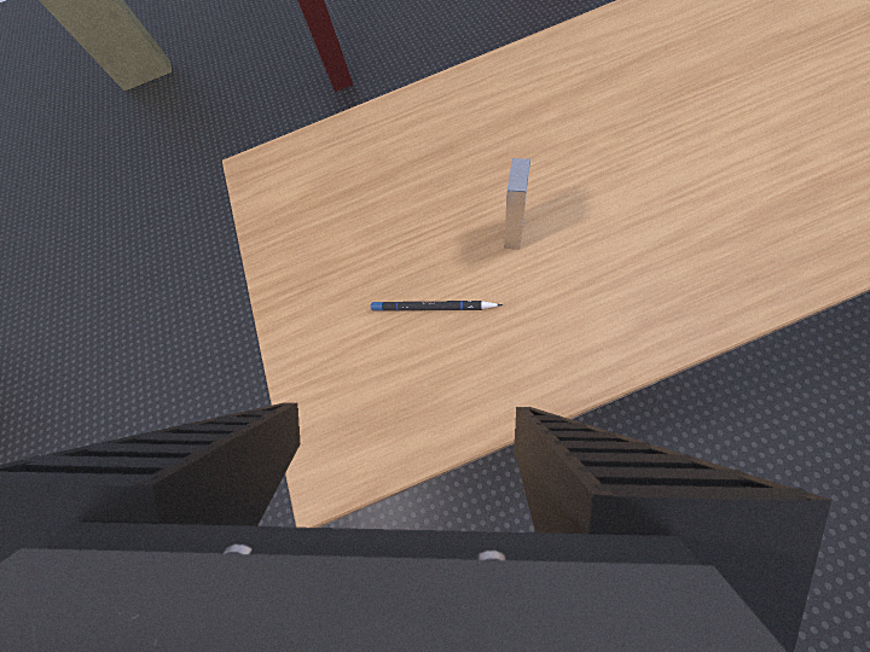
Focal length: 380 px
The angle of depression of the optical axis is 66°.
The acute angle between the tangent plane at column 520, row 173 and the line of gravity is 90°.
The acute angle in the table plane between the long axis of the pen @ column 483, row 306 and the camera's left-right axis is 3°.
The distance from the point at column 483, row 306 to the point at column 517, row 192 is 11.3 centimeters.
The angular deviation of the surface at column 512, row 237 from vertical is 0°.
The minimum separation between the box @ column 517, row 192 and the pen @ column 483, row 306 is 7.0 centimeters.
